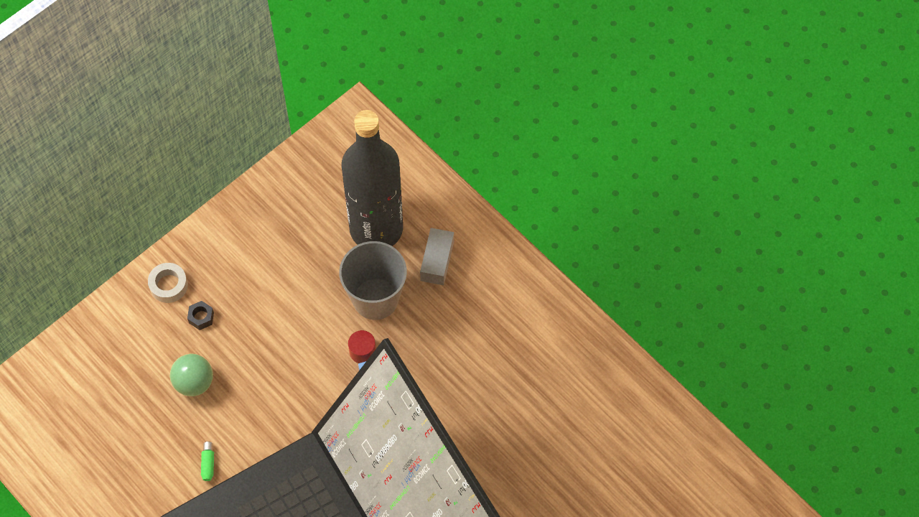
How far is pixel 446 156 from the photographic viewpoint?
3.14 meters

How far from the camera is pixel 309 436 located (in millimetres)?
2172

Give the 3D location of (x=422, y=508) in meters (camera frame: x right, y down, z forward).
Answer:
(-0.046, 0.309, 2.036)

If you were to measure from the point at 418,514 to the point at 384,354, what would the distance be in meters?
0.20

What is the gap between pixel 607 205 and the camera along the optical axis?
3.10 meters

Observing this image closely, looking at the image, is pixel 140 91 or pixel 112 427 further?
pixel 140 91

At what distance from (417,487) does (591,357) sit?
1.114 feet

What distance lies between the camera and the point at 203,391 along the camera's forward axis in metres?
2.18

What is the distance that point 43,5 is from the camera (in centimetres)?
214.3

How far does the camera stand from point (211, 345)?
2.24m

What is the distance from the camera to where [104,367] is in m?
2.22

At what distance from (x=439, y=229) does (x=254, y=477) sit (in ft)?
1.40

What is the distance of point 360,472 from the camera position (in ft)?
6.94

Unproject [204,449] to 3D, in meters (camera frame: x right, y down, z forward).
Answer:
(-0.335, 0.252, 2.162)

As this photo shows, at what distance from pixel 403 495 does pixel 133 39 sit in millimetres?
778

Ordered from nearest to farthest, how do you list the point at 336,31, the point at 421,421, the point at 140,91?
the point at 421,421, the point at 140,91, the point at 336,31

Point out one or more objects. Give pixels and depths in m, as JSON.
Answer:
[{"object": "cup", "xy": [373, 278], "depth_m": 2.277}]

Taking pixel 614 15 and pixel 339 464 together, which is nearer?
pixel 339 464
